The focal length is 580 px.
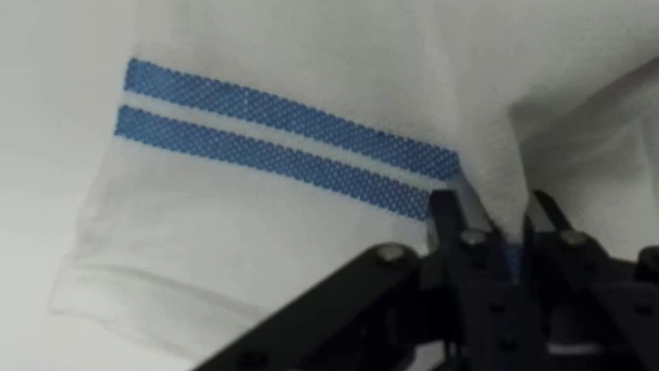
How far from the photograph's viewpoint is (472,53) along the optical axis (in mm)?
160

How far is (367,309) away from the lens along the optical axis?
0.348 feet

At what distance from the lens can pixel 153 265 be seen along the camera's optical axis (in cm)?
21.1

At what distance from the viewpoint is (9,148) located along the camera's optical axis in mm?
240

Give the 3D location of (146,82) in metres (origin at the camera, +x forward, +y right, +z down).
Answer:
(0.202, -0.062, -0.035)

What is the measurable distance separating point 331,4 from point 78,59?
0.100 metres

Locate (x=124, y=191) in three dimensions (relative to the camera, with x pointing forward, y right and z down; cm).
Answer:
(20.9, -7.1, 0.2)

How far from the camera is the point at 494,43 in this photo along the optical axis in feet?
0.506

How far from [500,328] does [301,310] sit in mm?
35

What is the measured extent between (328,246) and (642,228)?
97 millimetres

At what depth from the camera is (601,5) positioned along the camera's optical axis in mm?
140

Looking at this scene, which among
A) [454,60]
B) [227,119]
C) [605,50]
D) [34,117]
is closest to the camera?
[605,50]

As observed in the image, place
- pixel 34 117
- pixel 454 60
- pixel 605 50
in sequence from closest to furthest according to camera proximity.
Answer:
pixel 605 50, pixel 454 60, pixel 34 117

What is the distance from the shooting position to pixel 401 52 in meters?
0.176

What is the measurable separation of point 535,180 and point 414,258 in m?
0.070

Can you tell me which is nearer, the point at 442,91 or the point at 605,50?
the point at 605,50

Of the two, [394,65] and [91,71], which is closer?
[394,65]

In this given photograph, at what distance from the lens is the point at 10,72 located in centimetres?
23.1

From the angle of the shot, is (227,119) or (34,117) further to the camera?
(34,117)

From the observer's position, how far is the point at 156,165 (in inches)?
8.10

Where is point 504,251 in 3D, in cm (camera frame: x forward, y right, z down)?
(12.5, 3.8, 1.5)

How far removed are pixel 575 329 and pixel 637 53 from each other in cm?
7.8

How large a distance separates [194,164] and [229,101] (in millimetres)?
25
